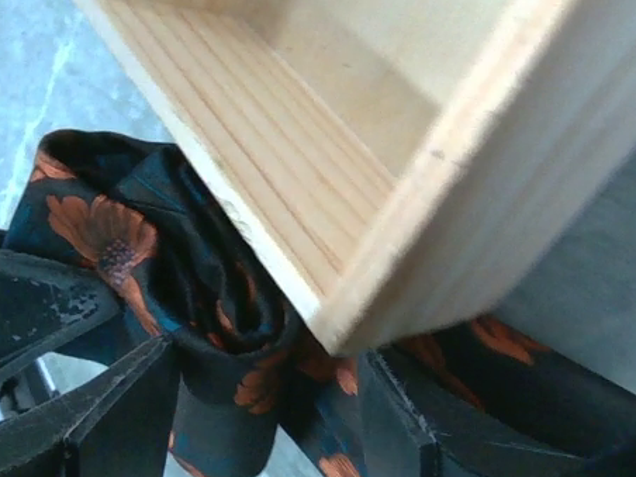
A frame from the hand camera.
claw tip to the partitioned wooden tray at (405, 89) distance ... 69 mm
